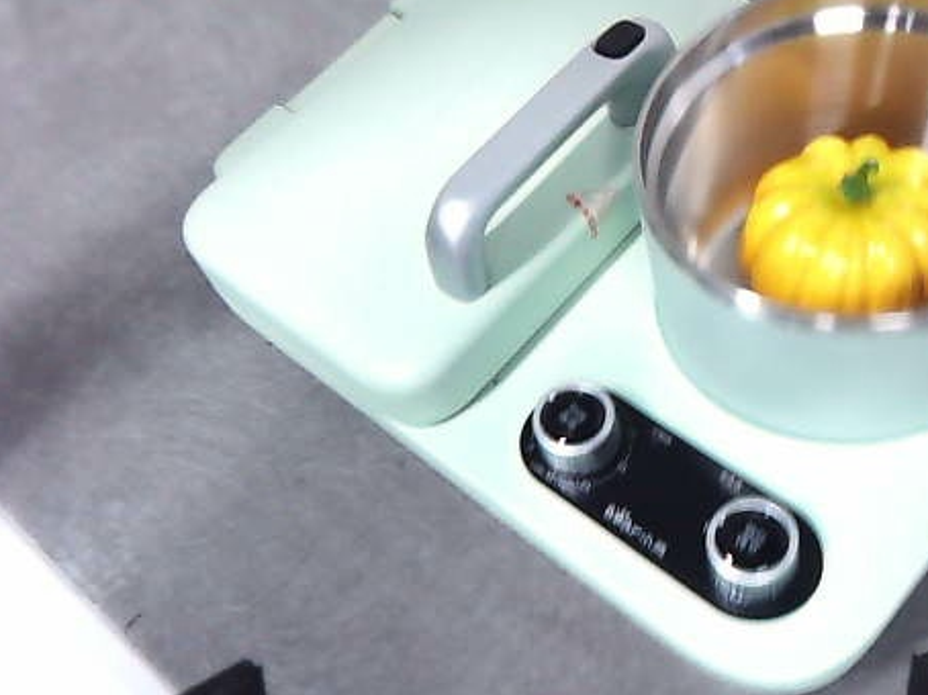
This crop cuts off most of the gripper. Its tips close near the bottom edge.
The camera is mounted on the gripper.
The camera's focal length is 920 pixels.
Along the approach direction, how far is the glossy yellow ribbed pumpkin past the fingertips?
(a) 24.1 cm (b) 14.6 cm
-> a
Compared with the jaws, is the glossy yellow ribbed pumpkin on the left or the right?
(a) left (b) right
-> b
